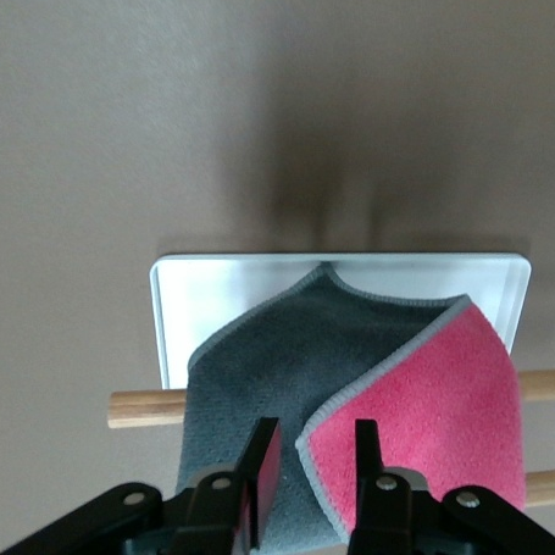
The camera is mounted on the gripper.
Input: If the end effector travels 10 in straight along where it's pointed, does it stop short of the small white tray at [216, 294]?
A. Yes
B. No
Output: B. No
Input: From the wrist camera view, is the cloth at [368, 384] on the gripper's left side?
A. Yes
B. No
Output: B. No
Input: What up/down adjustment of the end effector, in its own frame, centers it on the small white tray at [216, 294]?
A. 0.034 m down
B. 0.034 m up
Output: B. 0.034 m up
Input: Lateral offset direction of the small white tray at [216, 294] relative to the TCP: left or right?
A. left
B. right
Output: A. left
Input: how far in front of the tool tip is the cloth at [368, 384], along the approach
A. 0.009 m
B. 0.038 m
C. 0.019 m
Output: B. 0.038 m
